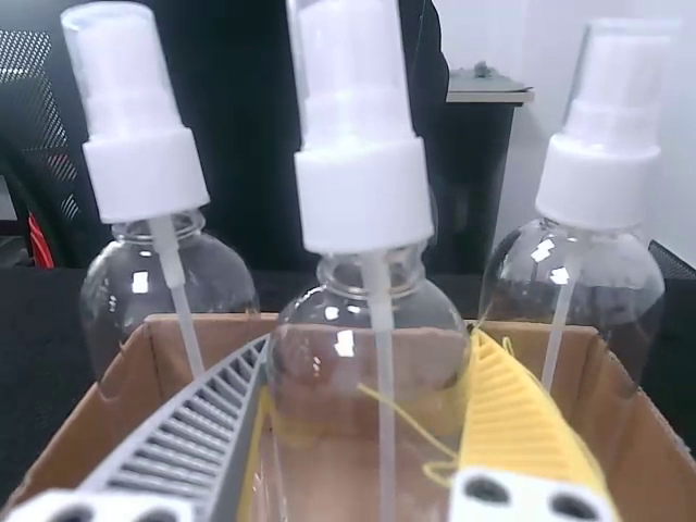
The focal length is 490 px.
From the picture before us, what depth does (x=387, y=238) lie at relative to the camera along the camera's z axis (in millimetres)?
92

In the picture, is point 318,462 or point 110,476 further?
point 318,462

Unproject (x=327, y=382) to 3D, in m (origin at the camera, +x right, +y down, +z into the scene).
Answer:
(-0.002, 0.026, 0.099)

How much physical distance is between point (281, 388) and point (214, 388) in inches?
0.55

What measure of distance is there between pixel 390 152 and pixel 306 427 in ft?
0.195

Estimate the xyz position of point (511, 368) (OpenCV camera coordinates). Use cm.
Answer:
(3.7, 2.4, 10.5)

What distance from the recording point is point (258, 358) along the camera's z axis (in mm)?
112

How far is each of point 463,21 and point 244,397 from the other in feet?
5.302

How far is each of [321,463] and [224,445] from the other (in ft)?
0.089

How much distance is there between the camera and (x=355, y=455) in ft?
0.344

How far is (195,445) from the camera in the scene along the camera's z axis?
0.088m

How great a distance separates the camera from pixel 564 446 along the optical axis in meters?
0.086

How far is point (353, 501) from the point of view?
109 mm

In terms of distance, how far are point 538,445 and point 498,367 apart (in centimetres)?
2.1

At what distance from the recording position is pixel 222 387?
0.335ft

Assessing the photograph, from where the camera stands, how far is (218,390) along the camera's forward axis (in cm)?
10.3

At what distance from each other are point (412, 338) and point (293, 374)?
0.026m

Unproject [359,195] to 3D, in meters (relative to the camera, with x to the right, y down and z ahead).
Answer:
(0.004, -0.011, 0.090)

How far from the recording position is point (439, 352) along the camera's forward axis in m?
0.100
